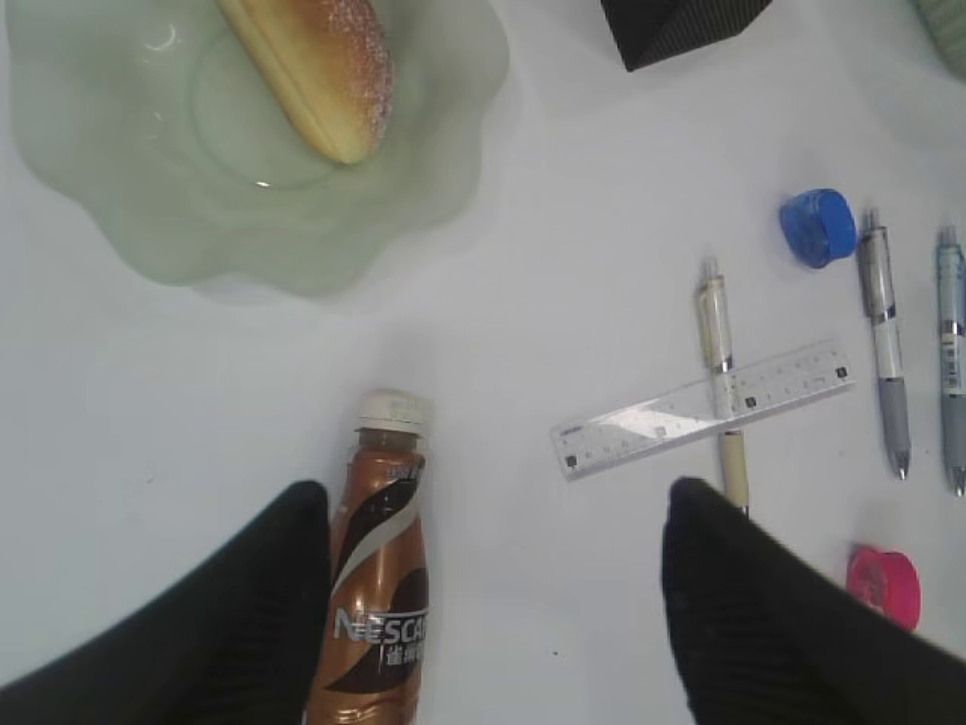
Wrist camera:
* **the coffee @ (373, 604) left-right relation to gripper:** left
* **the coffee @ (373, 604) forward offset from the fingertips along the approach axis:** 15.9 centimetres
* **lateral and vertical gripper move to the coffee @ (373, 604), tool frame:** left by 5.2 centimetres and down by 15.2 centimetres
